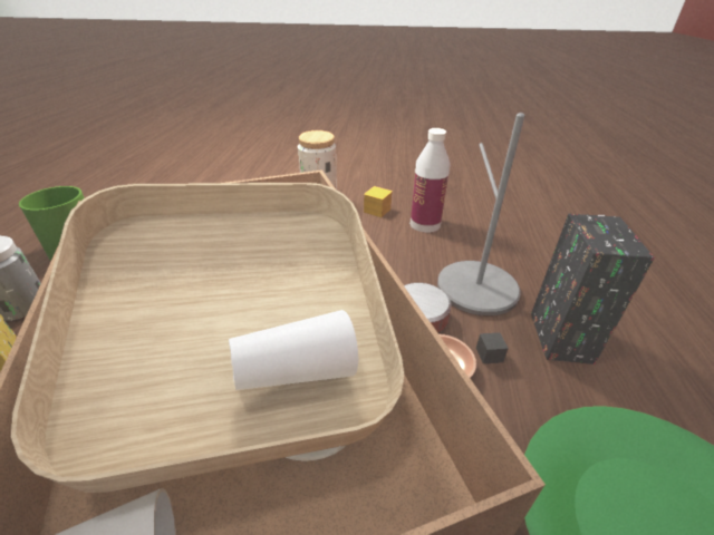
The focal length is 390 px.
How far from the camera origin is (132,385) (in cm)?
36.9

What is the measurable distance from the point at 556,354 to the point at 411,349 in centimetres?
20.8

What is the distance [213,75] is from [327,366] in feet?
6.803

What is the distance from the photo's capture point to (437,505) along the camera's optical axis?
1.244 feet

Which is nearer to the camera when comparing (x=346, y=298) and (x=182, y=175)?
(x=346, y=298)

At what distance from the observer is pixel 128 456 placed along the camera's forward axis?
1.098 ft

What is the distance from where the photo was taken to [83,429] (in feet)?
1.117

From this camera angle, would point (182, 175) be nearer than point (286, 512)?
No

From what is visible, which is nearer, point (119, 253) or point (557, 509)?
point (557, 509)

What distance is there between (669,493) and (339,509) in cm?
32.7

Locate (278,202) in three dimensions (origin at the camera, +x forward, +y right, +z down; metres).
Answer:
(0.522, -0.104, -0.087)

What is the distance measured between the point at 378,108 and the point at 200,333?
1.329m

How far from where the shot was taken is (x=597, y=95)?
5.688ft

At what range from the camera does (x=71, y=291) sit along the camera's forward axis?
404mm

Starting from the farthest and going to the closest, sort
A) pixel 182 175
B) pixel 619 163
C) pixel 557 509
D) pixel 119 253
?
pixel 619 163 > pixel 182 175 > pixel 119 253 > pixel 557 509

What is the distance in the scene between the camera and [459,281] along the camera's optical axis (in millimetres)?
641

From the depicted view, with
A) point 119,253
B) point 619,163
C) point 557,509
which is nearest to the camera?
point 557,509

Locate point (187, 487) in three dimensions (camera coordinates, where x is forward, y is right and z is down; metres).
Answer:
(0.390, -0.168, 0.219)

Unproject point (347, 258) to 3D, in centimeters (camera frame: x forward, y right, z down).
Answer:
(50.9, -1.2, -1.2)

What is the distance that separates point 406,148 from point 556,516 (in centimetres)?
99.7

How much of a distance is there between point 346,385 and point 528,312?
1.119 ft

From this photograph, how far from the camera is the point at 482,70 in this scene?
7.095 feet

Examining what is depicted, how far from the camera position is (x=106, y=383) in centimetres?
36.6
